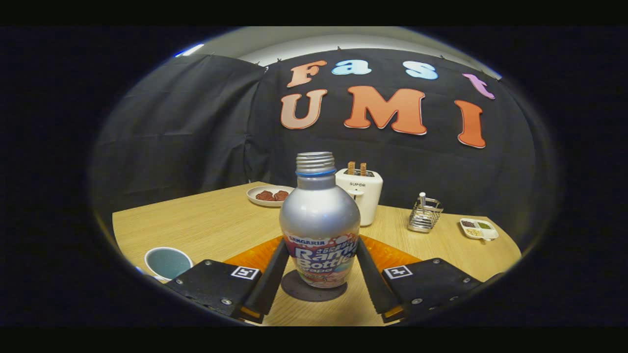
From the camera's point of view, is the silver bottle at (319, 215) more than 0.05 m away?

yes

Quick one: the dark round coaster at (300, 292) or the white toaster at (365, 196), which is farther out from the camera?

white toaster

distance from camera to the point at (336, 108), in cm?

72.5

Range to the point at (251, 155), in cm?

87.9

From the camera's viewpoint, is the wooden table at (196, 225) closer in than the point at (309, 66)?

yes

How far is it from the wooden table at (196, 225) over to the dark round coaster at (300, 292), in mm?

310

